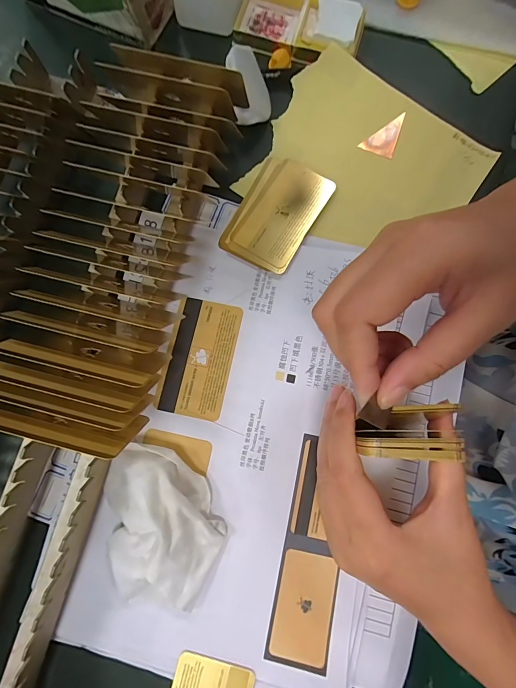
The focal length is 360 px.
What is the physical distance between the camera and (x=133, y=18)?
0.298 metres

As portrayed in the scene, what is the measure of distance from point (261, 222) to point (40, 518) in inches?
10.56

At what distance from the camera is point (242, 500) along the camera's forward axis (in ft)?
0.818

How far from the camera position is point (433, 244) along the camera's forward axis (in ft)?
0.464

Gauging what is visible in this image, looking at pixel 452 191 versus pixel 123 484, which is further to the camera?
pixel 452 191

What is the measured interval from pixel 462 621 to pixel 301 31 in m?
0.444

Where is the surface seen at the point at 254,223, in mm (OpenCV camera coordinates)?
(-2, -95, 285)

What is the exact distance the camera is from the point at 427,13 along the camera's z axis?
0.321 m

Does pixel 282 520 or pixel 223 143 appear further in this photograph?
pixel 223 143

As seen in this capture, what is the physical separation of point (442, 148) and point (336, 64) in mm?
114

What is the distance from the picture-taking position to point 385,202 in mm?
299

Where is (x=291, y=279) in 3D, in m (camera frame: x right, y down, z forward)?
(0.026, -0.050, 0.281)

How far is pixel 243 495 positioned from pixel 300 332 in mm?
124

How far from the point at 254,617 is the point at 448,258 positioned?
0.807ft

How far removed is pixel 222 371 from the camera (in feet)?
0.873

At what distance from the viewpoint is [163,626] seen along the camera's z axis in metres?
0.232

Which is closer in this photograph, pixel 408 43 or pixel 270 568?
pixel 270 568

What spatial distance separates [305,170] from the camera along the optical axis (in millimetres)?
295

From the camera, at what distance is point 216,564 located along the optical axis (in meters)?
0.240

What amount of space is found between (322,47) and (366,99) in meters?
0.057

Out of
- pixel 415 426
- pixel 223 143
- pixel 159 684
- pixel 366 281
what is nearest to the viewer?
pixel 366 281

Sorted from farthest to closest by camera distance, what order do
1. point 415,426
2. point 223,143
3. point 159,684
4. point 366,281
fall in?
point 223,143 > point 159,684 > point 415,426 > point 366,281

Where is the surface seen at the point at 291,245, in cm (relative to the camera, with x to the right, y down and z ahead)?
(2.6, -7.8, 28.3)
